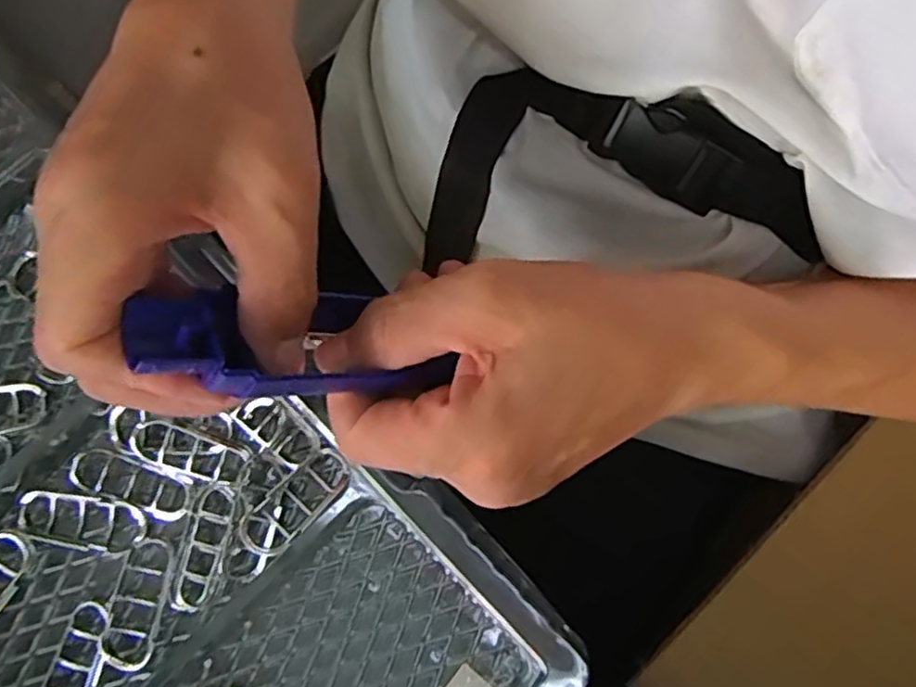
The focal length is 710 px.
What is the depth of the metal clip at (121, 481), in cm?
30.6
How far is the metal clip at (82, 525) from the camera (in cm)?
30.1
